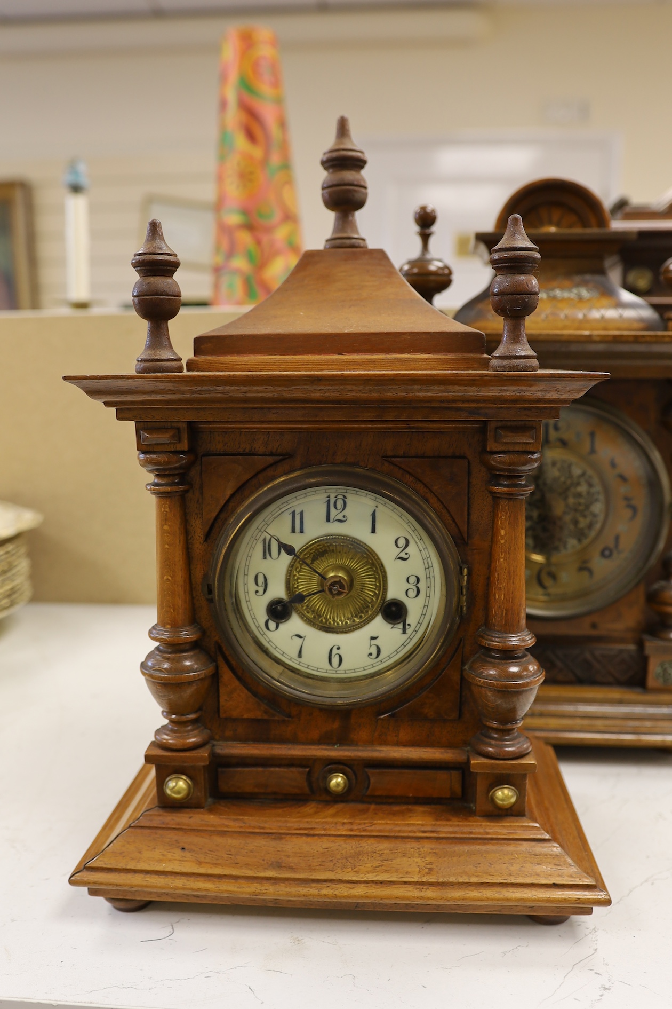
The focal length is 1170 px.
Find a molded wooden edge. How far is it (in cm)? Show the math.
Position in the image: (361, 890)
Opposite edges: (74, 874), (594, 866)
Size in the image = sqrt((594 - 74)^2 + (874 - 866)^2) = 520 px
Physical size ≈ 25.7 cm
Depth = focal length * physical size / size in the image = 1170 * 25.7 / 520 = 57.8 cm
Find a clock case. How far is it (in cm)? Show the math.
Position in the image: (393, 748)
Opposite edges: (338, 124), (351, 905)
Size in the image = sqrt((351 - 338)^2 + (905 - 124)^2) = 781 px
Physical size ≈ 40.5 cm
Depth = focal length * physical size / size in the image = 1170 * 40.5 / 781 = 60.7 cm
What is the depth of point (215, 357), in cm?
60.8
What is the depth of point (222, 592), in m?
0.618
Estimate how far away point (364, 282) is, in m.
0.632
